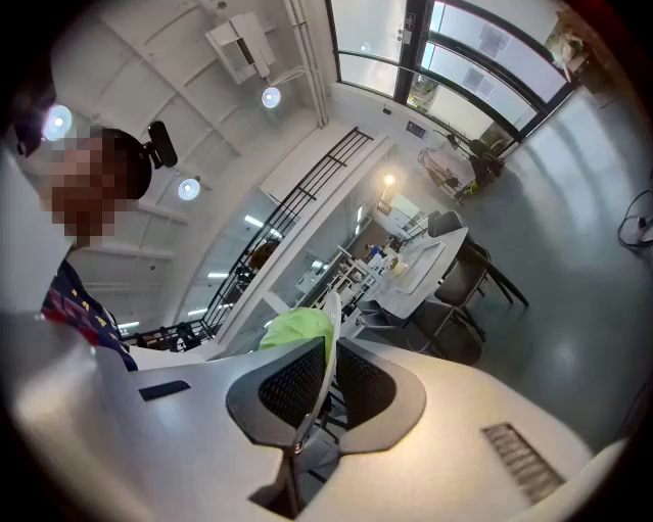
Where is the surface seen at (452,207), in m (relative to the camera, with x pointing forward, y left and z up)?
(3.505, -3.518, 1.513)

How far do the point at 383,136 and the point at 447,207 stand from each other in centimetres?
267.9

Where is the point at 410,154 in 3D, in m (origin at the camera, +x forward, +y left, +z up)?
(3.487, -2.306, 2.960)

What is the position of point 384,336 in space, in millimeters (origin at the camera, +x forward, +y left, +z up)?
(792, -331, -429)

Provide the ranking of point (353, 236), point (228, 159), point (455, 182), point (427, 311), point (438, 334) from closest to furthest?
point (438, 334) → point (427, 311) → point (455, 182) → point (228, 159) → point (353, 236)

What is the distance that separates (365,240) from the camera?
25.010 feet

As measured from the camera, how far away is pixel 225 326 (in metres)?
3.79

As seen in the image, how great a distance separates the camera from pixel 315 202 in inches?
141.91

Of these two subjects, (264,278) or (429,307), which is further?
(264,278)

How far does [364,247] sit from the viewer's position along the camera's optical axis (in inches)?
300.43

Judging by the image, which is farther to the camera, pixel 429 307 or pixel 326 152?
pixel 326 152

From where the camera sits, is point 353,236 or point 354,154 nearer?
point 354,154

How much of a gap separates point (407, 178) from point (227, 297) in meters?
6.46

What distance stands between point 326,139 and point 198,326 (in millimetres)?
7304

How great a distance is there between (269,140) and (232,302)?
5286 mm

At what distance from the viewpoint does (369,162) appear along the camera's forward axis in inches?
140.98

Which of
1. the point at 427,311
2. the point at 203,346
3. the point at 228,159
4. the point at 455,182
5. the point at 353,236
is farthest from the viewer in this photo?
the point at 353,236

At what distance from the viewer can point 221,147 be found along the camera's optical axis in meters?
3.50

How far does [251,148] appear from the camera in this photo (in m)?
4.13

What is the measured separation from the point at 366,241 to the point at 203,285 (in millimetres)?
8067

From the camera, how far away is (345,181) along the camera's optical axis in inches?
142.46

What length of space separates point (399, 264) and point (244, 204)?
195.60 inches

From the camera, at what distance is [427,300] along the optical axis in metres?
1.12
